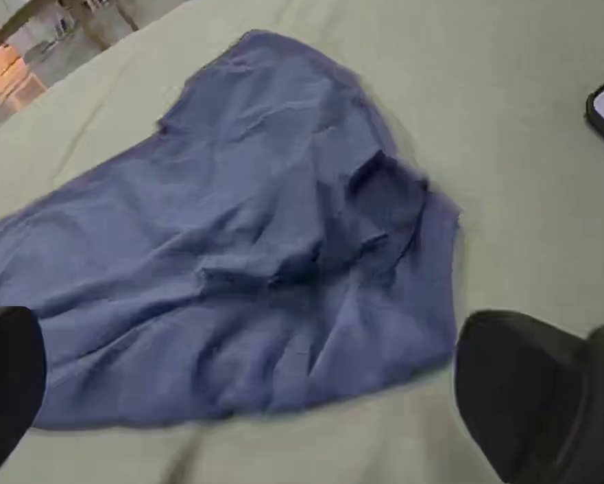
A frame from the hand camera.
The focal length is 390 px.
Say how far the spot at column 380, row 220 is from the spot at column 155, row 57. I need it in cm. 57.2 centimeters
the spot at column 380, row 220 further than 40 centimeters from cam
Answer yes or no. no
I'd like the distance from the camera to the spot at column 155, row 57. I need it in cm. 59.7 centimeters
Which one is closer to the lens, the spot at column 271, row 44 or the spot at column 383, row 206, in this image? the spot at column 383, row 206
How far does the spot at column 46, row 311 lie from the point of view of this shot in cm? 29.4 centimeters
